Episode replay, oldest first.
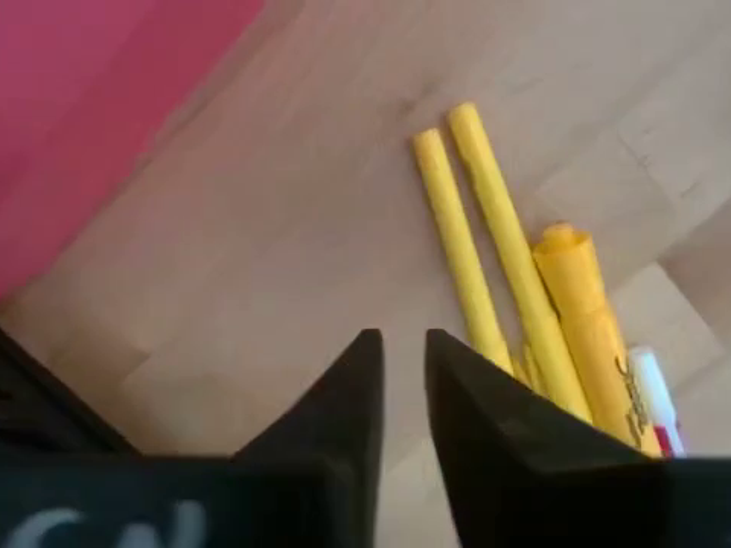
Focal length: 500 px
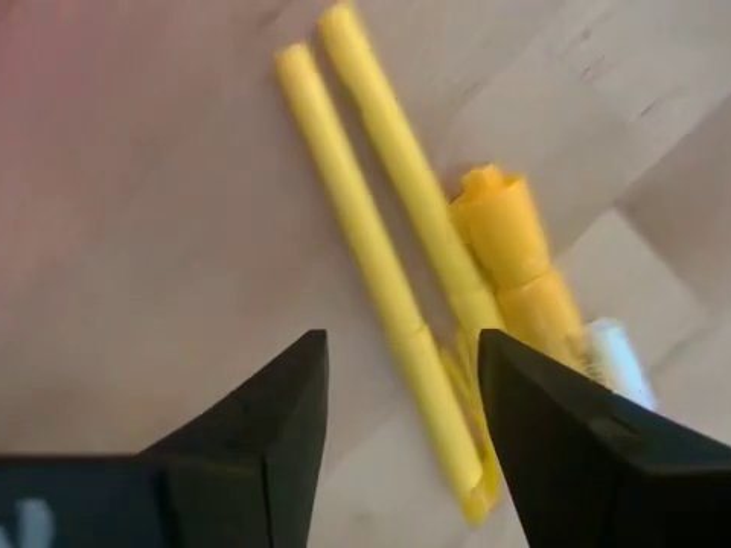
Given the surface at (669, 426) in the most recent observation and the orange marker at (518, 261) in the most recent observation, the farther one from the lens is the orange marker at (518, 261) in the most recent observation.
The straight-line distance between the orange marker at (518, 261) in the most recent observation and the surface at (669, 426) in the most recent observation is 5.9 centimeters.
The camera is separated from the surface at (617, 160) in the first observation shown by 15.8 centimeters.
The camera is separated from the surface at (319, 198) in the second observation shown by 11.9 centimeters.
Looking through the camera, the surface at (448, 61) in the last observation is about 11.4 centimeters away.
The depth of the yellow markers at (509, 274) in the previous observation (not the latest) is 16.4 centimeters.
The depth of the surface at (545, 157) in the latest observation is 12.2 centimeters.
